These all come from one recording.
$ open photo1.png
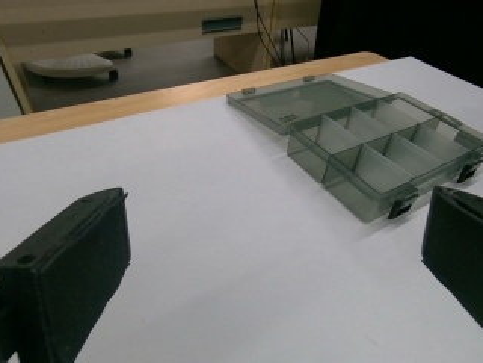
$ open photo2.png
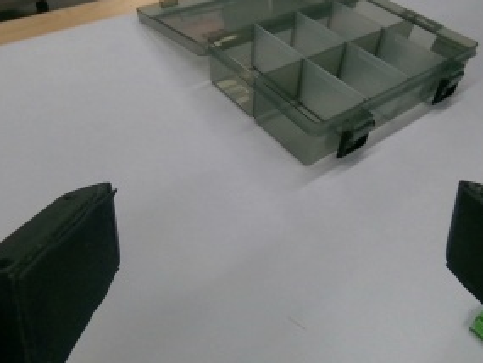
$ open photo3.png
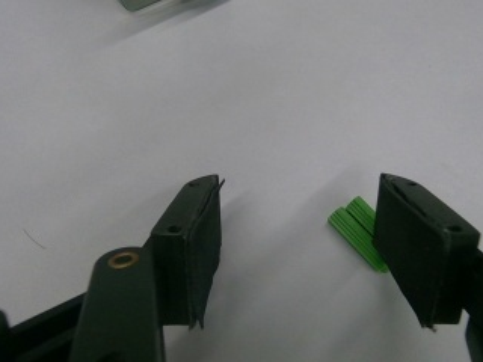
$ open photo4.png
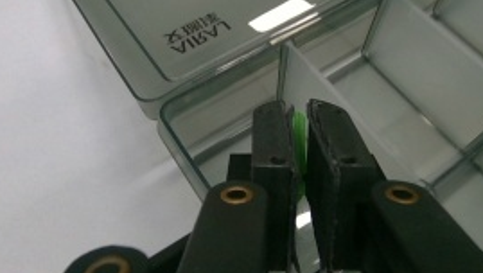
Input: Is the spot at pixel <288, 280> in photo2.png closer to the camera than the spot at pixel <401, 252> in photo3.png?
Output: No.
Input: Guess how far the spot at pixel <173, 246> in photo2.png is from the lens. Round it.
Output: 9 inches.
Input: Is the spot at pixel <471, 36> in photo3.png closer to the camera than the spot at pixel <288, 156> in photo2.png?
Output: Yes.
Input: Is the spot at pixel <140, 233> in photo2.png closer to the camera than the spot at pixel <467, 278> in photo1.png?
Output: No.
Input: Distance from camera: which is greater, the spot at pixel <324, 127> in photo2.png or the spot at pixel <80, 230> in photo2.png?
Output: The spot at pixel <324, 127> in photo2.png.
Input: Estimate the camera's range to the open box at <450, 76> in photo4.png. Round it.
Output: 6 inches.
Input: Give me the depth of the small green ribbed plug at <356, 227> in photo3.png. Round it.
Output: 4 inches.
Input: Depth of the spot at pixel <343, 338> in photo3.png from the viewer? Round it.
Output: 4 inches.
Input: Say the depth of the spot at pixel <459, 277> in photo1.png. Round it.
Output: 3 inches.
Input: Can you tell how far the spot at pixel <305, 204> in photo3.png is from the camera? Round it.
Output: 5 inches.
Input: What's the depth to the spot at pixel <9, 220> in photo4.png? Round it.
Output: 6 inches.
